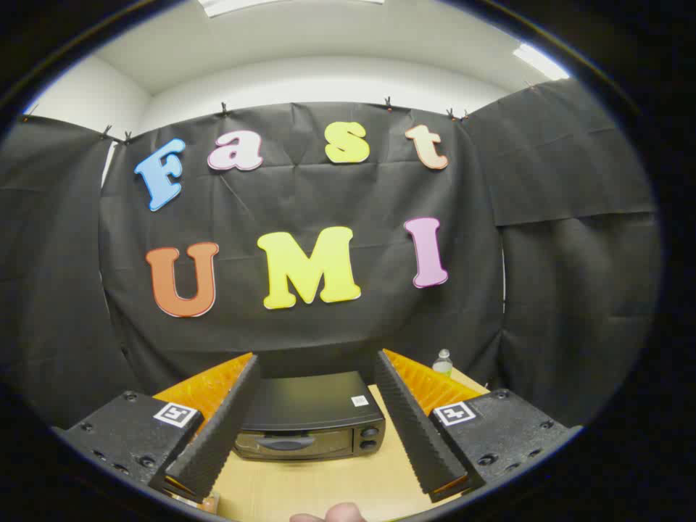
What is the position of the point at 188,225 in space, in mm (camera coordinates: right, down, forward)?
(-581, -156, 703)

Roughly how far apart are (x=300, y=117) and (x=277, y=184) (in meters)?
0.43

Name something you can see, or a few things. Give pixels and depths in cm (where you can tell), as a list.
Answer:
- desk [328,486]
- toaster oven [312,424]: 33.9 cm
- bottle [441,362]: 59.8 cm

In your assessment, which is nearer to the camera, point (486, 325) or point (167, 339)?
point (167, 339)

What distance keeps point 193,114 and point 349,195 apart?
3.165 ft

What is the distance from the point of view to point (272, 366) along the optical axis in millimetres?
717

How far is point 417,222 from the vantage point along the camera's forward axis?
90.7cm

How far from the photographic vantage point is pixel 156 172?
0.67 m

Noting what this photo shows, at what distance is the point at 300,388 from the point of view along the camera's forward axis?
48.9 cm

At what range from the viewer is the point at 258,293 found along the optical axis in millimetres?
745

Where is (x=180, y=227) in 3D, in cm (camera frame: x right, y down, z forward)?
(-61.4, -14.9, 69.4)

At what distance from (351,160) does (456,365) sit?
44.65 inches

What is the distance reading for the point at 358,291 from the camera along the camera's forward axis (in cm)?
82.8

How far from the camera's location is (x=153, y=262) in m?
0.65

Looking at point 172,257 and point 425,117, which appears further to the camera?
point 425,117

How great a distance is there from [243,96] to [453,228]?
1267 millimetres

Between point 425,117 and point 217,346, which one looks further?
point 425,117

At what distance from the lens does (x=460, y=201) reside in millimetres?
970
